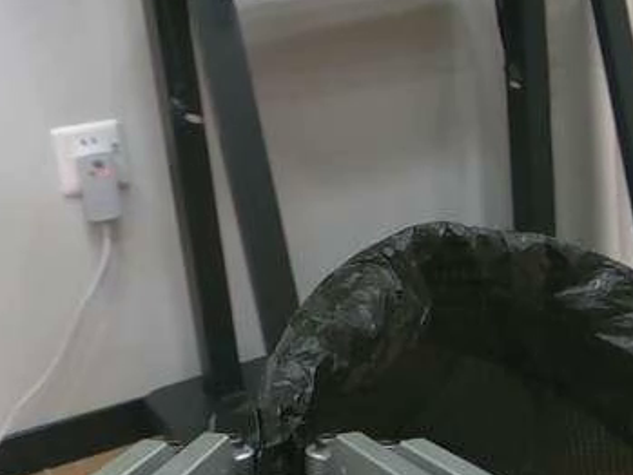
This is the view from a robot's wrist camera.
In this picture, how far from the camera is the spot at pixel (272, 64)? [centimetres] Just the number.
97.5
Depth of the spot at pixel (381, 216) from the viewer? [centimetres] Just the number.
109.5
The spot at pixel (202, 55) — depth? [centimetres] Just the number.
66.5
